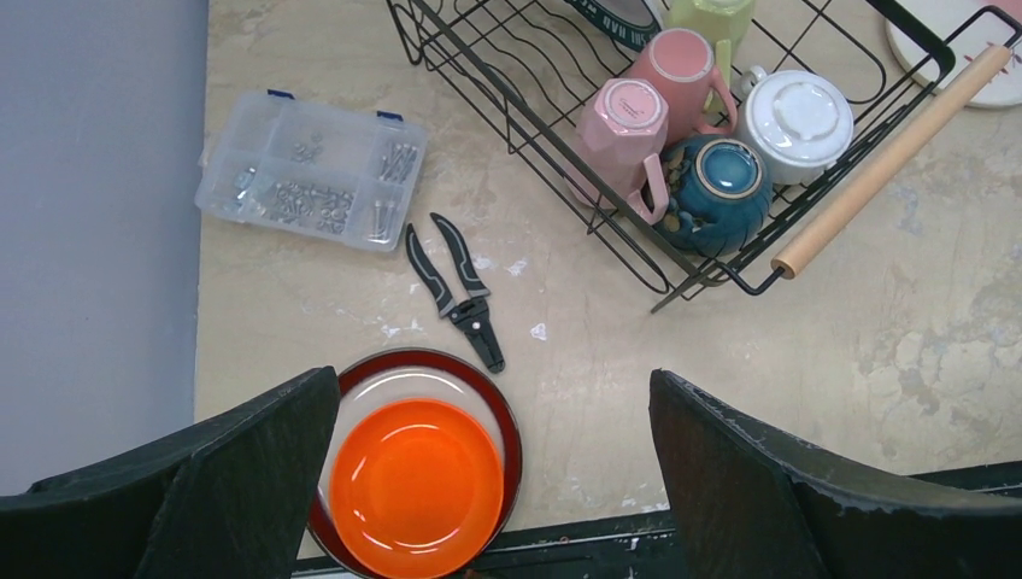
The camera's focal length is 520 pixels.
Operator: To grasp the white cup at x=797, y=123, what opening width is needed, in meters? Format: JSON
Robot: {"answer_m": 0.109}
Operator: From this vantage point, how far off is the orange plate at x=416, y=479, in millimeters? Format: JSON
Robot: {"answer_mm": 467}
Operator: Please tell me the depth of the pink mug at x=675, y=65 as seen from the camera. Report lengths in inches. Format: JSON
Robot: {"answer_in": 17.8}
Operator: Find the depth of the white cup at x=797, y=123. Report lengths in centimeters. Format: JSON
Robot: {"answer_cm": 49.5}
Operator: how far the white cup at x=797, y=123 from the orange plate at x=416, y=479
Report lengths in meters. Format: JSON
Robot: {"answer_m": 0.489}
